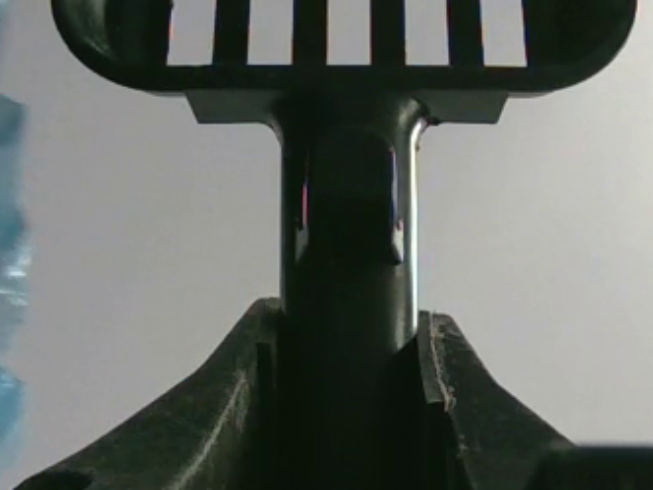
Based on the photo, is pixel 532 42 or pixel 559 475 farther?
pixel 532 42

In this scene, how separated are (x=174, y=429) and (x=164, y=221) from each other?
1.621ft

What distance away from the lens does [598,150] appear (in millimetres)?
713

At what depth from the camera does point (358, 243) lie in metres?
0.13

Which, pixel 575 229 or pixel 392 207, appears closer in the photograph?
pixel 392 207

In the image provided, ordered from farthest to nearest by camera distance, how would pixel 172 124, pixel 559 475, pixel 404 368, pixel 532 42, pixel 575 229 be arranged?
1. pixel 575 229
2. pixel 172 124
3. pixel 532 42
4. pixel 404 368
5. pixel 559 475

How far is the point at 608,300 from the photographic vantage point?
0.72 m

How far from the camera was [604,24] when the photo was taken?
0.477 ft

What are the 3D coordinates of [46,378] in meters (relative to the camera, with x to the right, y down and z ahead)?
(-0.175, 0.084, 0.556)

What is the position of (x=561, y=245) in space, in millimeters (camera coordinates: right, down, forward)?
(197, 0, 700)

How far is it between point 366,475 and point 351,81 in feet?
0.20

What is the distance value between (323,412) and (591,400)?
642 millimetres

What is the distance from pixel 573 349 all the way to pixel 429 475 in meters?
0.63

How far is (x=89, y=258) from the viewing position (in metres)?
0.56

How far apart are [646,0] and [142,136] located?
45.9 cm

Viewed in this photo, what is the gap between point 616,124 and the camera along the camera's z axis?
0.72 m

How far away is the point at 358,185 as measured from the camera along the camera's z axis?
126mm

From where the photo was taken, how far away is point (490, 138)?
26.56 inches

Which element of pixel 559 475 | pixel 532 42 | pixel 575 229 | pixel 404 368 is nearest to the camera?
pixel 559 475

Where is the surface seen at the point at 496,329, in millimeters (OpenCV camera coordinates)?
(137, 67, 677)

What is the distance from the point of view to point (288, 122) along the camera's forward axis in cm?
14.2

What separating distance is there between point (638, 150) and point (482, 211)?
16.9cm

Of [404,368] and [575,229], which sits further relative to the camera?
[575,229]
